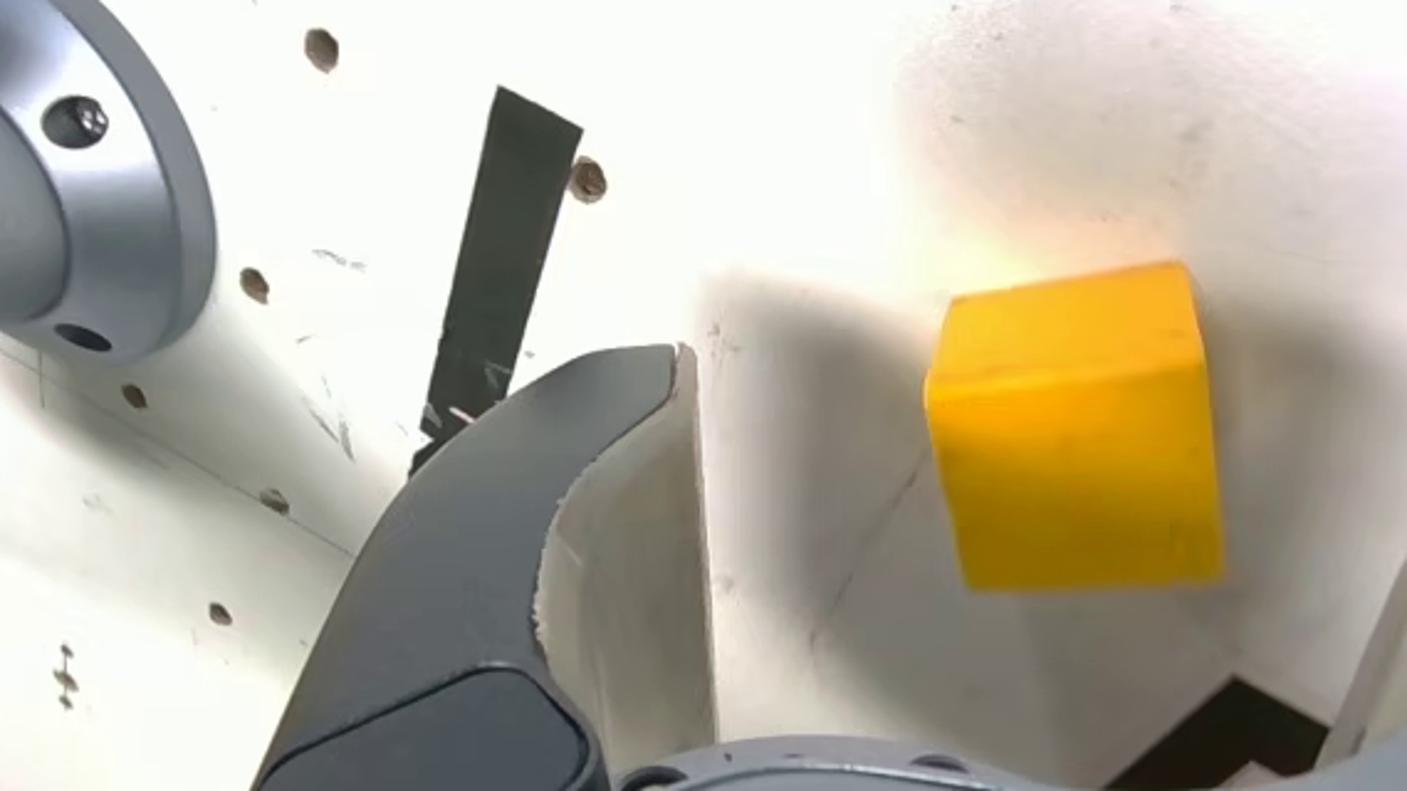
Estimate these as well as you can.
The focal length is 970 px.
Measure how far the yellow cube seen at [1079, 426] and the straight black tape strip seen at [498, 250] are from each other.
Roughly 5.1 inches in a straight line.
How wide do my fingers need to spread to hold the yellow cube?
Around 1.6 inches across.
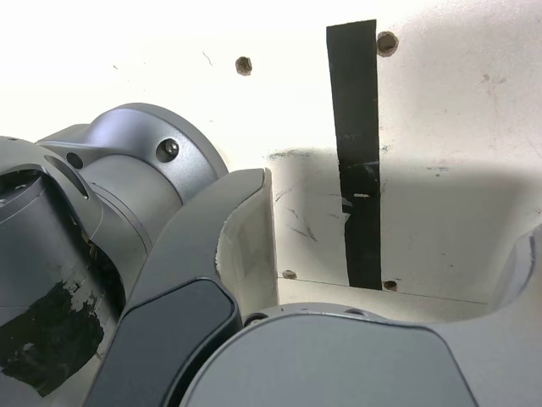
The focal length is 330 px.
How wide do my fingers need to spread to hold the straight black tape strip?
Around 0.8 inches across.
